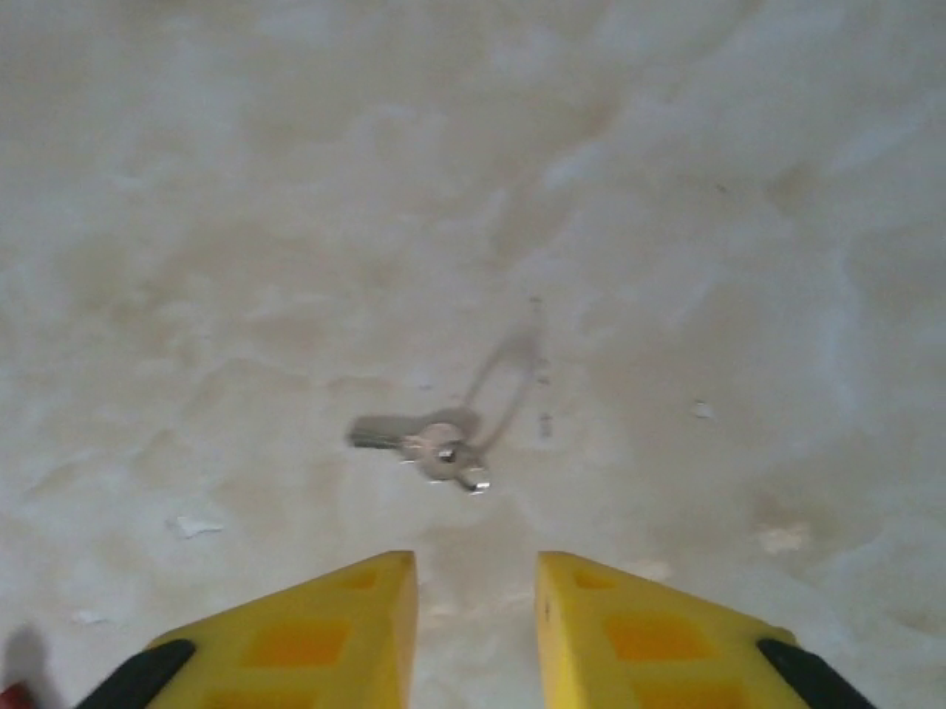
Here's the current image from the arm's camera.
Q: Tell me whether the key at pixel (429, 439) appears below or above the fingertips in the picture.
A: above
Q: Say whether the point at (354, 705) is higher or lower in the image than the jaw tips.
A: lower
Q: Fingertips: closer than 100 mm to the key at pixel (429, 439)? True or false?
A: true
